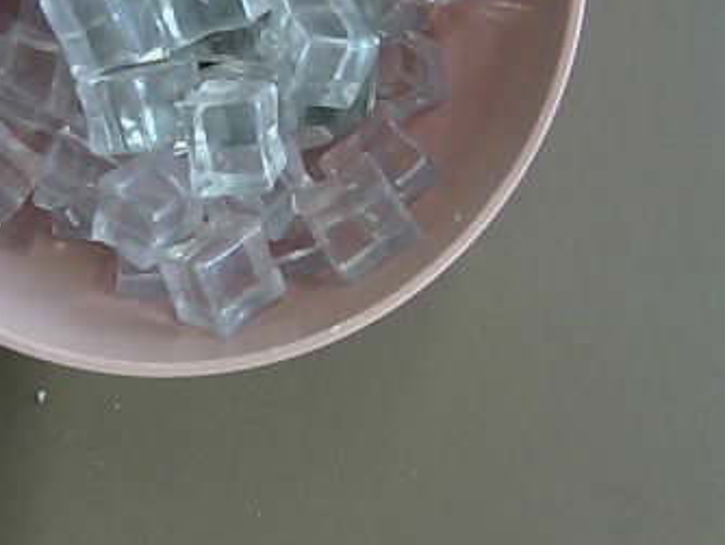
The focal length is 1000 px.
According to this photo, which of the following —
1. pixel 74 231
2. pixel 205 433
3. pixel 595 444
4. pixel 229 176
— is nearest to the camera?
pixel 229 176

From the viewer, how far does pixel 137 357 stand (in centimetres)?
24.2

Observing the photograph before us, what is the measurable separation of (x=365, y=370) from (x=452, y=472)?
47 mm

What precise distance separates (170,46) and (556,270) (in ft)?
0.553

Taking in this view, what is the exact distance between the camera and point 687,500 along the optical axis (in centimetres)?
37.0

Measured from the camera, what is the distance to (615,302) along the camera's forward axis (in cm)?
35.8

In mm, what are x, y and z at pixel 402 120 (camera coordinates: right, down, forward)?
(12, -45, 296)

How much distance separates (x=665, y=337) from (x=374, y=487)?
113 millimetres

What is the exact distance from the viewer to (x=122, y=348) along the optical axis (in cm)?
24.5

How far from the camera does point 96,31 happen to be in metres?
0.237

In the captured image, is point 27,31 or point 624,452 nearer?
point 27,31

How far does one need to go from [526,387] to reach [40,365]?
0.166 m

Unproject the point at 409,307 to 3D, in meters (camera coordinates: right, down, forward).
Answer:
(0.016, 0.012, 0.347)

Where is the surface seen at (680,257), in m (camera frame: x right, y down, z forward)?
(0.108, -0.006, 0.360)

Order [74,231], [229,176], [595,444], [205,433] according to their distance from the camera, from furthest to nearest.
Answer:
[595,444] → [205,433] → [74,231] → [229,176]

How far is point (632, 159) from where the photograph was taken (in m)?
0.354

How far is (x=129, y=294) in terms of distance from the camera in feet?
0.902

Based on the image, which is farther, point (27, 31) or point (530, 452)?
point (530, 452)

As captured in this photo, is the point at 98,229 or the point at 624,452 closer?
the point at 98,229

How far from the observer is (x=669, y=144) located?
355 millimetres

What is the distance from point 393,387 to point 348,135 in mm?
108

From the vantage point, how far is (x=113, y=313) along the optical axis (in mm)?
267
